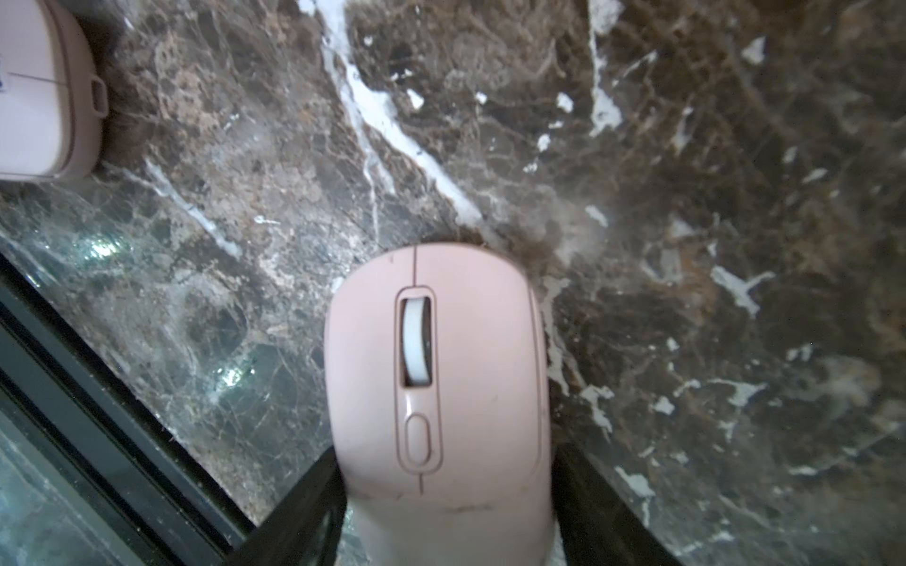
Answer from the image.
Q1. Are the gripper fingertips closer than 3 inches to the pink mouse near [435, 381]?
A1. yep

